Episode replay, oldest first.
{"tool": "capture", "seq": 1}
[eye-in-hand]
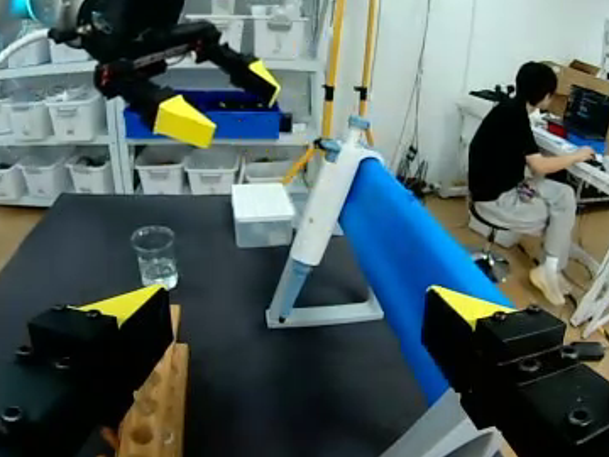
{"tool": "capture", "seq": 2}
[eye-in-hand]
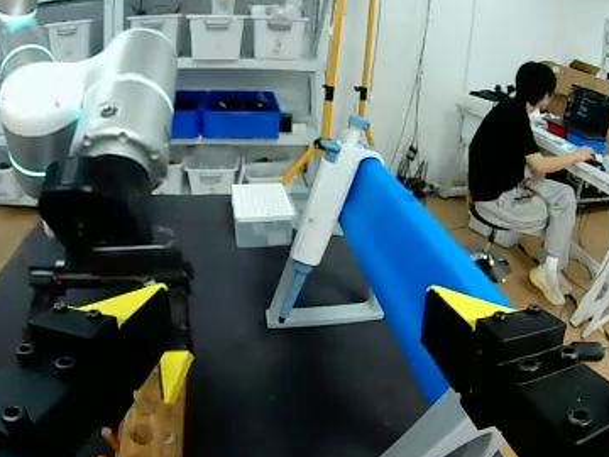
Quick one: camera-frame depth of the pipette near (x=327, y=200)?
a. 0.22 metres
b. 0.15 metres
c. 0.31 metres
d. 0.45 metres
c

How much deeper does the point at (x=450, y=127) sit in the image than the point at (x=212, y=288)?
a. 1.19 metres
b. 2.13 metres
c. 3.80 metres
b

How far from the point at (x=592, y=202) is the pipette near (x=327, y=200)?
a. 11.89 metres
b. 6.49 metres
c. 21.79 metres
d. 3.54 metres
d

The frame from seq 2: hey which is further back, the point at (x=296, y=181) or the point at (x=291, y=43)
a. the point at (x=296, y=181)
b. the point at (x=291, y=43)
a

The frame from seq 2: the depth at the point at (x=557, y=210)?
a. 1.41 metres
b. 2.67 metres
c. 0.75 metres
a

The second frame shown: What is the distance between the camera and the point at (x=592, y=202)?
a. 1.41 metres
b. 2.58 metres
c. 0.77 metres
b

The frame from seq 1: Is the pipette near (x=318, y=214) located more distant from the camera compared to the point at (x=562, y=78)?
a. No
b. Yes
a

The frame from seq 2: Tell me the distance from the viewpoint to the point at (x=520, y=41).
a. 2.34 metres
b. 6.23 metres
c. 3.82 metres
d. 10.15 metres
a

